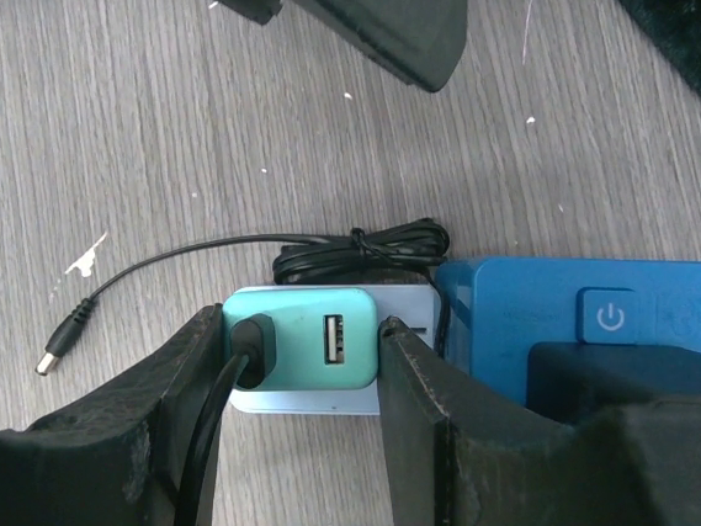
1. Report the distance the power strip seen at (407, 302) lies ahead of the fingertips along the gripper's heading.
0.9 inches
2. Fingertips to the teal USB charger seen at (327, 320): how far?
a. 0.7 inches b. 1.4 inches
a.
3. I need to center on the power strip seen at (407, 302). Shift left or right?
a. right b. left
a.
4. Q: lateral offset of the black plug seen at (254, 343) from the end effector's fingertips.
0.4 inches to the left
